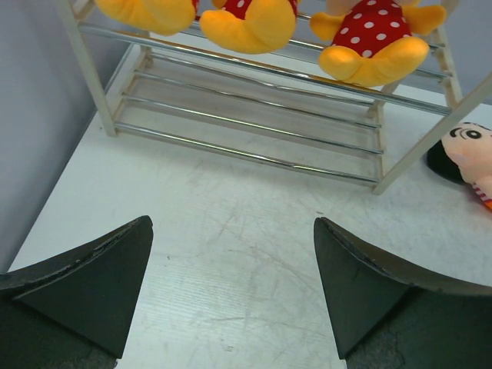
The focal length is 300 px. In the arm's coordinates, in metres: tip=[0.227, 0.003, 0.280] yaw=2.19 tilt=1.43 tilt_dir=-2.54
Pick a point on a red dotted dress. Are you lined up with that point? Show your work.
Red dotted dress: at (374, 23)
Going straight down, the gripper lands at: (210, 310)
Gap right in the picture: about 0.135 m
Gap up in the picture: about 0.234 m
Picture right, in the arm's axes = (cos(yaw), sin(yaw)) = (cos(2.19), sin(2.19)) = (-0.580, 0.814)
Picture up, in the arm's axes = (-sin(yaw), cos(yaw)) = (-0.814, -0.580)
Move = gap right * picture right + gap up * picture up = 0.135 * (-0.580, 0.814) + 0.234 * (-0.814, -0.580) = (-0.269, -0.026) m
Target = tip + move = (0.227, 0.003) + (-0.269, -0.026) = (-0.042, -0.023) m
Length of the move = sqrt((-0.269)^2 + (-0.026)^2) = 0.270 m
Lined up (within 0.02 m)? 0.270 >= 0.02, so no
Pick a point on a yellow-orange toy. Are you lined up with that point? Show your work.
Yellow-orange toy: at (163, 17)
Going straight down, the gripper lands at: (210, 310)
Gap right in the picture: about -0.073 m
Gap up in the picture: about 0.228 m
Picture right, in the arm's axes = (cos(yaw), sin(yaw)) = (cos(2.19), sin(2.19)) = (-0.580, 0.814)
Picture up, in the arm's axes = (-sin(yaw), cos(yaw)) = (-0.814, -0.580)
Move = gap right * picture right + gap up * picture up = -0.073 * (-0.580, 0.814) + 0.228 * (-0.814, -0.580) = (-0.143, -0.192) m
Target = tip + move = (0.227, 0.003) + (-0.143, -0.192) = (0.084, -0.189) m
Length of the move = sqrt((-0.143)^2 + (-0.192)^2) = 0.239 m
Lined up (within 0.02 m)? 0.239 >= 0.02, so no
